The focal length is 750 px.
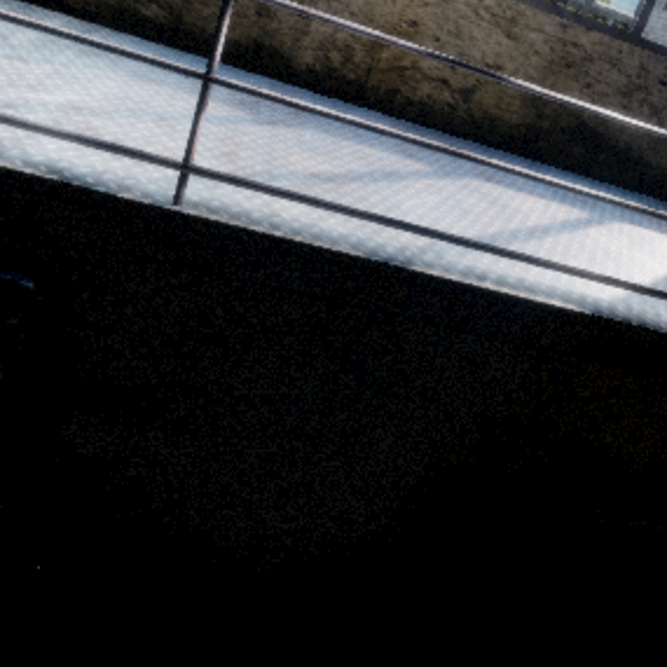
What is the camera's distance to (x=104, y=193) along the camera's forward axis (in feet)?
7.26

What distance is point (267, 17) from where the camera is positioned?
14.1 ft

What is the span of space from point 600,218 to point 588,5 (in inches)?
1006

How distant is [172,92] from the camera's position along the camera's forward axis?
11.3ft

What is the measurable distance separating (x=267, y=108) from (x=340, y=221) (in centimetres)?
143

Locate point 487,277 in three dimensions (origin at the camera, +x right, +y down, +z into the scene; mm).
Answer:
(546, -207, 2556)

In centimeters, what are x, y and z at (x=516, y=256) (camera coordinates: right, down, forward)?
(62, -27, 244)

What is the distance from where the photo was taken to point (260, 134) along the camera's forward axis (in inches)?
129

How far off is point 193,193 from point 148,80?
4.55 ft

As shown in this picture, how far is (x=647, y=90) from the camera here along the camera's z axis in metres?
4.64

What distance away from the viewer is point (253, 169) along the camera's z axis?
2.82 m

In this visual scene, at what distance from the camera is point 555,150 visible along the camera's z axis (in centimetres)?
481

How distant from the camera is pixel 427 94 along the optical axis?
4571mm

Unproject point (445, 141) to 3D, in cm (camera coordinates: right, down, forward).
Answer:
(70, -120, 447)

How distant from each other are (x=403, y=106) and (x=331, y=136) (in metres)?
1.15

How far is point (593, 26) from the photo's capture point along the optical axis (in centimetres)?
448
